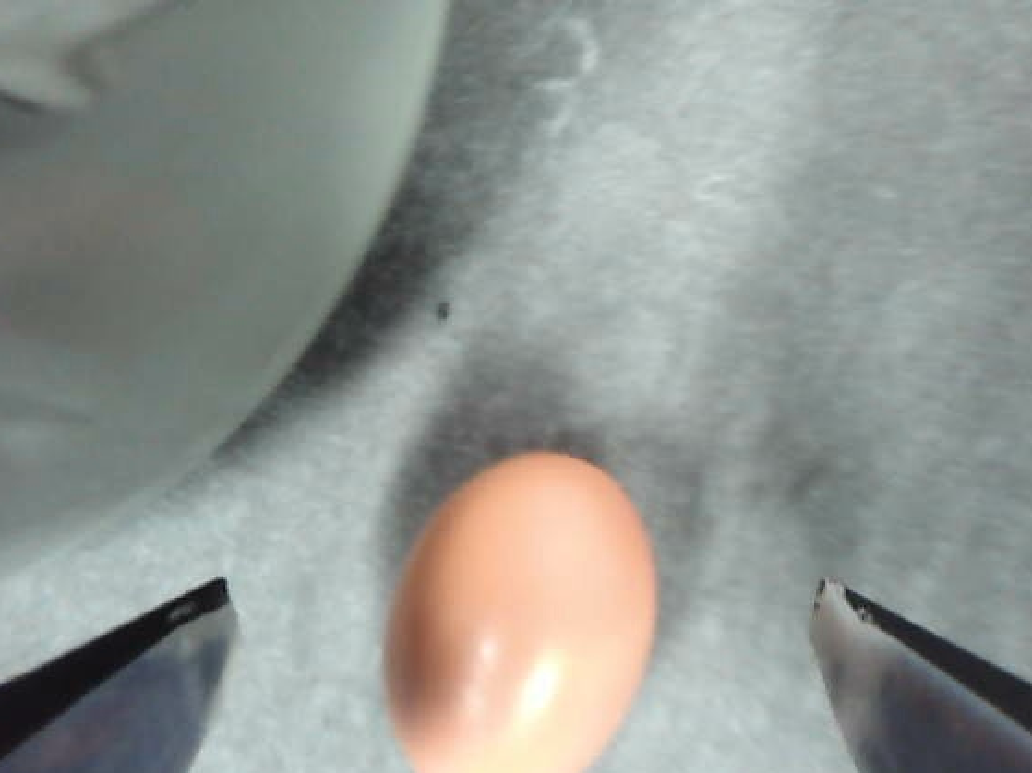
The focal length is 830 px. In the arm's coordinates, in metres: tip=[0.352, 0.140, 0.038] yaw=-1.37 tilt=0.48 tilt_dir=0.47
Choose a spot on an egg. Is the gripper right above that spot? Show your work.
Egg: pixel (517, 630)
Going straight down, the gripper lands at: (527, 600)
Offset right in the picture ≈ -0.001 m
Offset up in the picture ≈ -0.003 m
Picture right, in the arm's axes = (cos(yaw), sin(yaw)) = (cos(-1.37), sin(-1.37)) = (0.199, -0.980)
Picture up, in the arm's axes = (-sin(yaw), cos(yaw)) = (0.980, 0.199)
Move = offset right × picture right + offset up × picture up = -0.001 × (0.199, -0.980) + (-0.003) × (0.980, 0.199) = (-0.003, 0.000) m
Target = tip + move = (0.352, 0.140) + (-0.003, 0.000) = (0.349, 0.140) m
Length of the move = √((-0.003)² + 0.000²) = 0.003 m
Lined up (within 0.02 m)? 0.003 < 0.02, so yes
